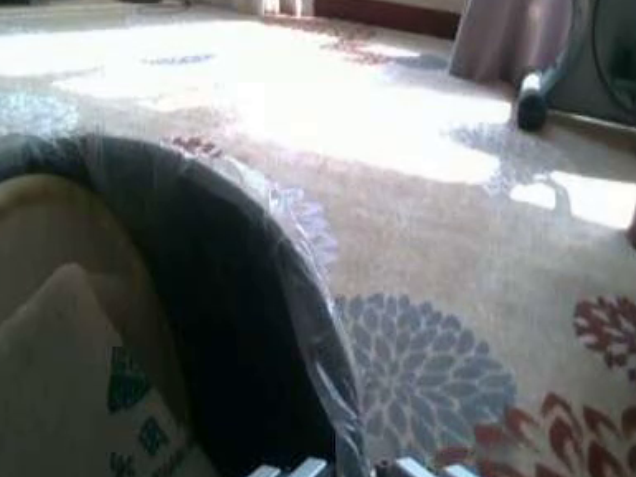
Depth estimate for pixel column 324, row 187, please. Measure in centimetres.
125.4
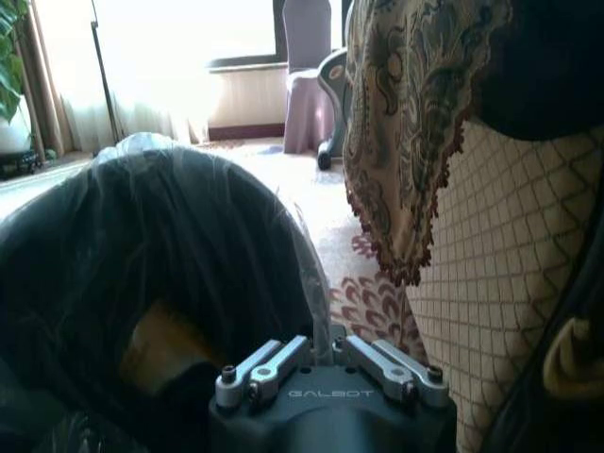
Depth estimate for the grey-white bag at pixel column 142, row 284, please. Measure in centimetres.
21.6
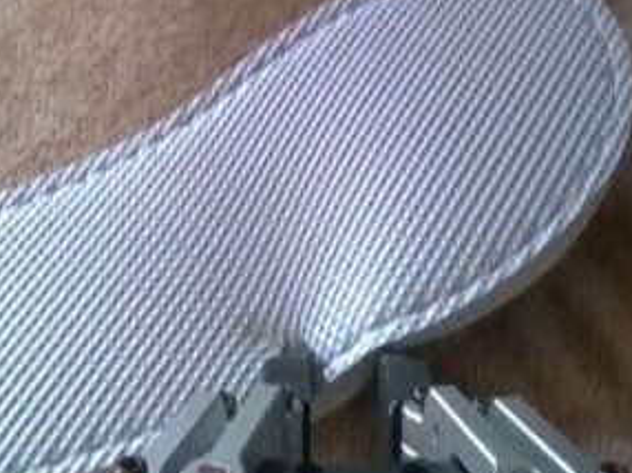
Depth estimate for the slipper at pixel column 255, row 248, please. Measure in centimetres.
23.6
